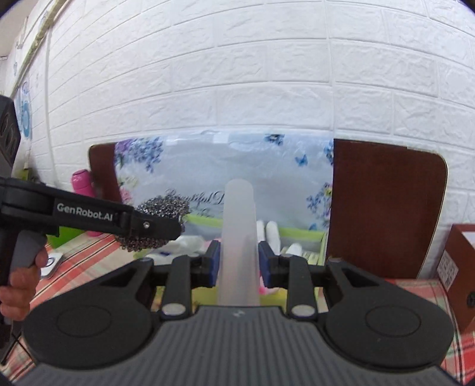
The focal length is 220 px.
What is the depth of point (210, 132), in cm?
38.7
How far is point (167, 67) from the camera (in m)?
0.381
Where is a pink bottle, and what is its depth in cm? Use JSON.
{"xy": [82, 184], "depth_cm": 50.0}
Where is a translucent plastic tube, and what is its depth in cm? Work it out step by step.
Position in the image: (239, 237)
Edge pixels: (221, 242), (257, 242)
Span in the image = 257 - 221 = 36 px
True span: about 2.4 cm
Distance from the camera = focal length * true span / span in the image = 220 * 2.4 / 36 = 14.7 cm
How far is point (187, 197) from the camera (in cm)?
43.2
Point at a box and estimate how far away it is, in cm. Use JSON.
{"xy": [303, 235], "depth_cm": 35.6}
